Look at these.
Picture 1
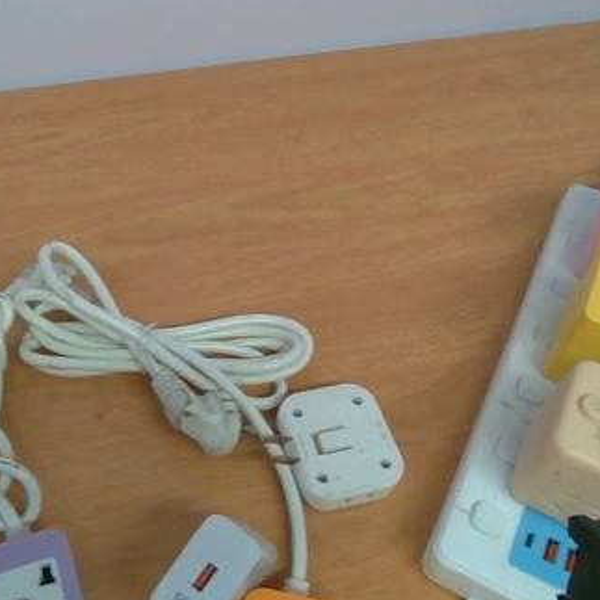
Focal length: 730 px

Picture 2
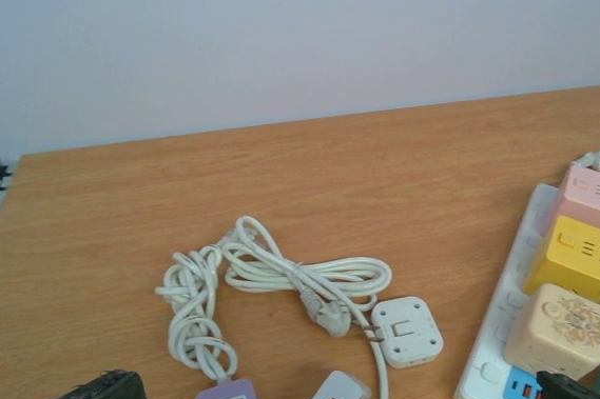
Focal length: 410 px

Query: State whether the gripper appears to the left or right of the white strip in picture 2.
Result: Left.
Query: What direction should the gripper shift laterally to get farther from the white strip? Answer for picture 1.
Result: Left.
